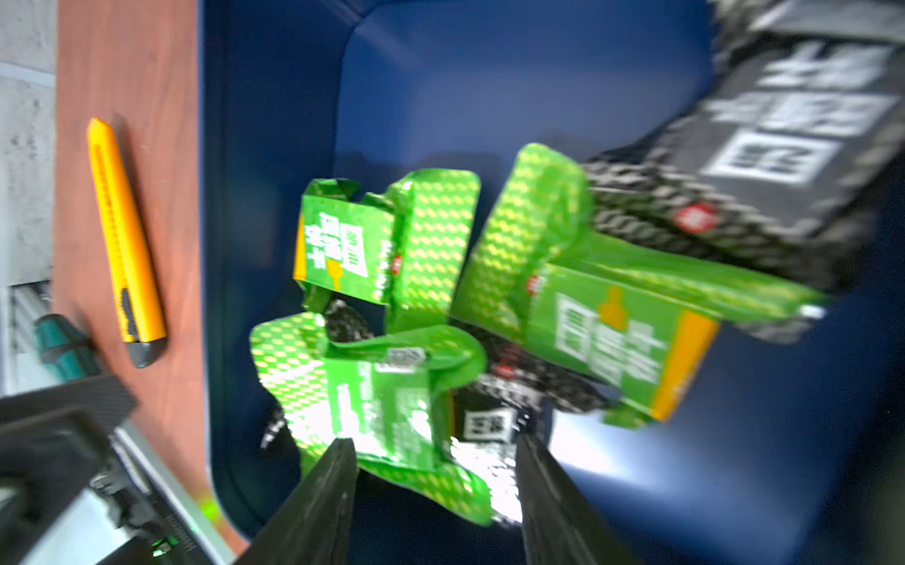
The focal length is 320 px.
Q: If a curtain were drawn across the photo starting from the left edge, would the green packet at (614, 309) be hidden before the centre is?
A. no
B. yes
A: A. no
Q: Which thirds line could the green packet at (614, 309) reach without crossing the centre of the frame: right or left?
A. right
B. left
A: A. right
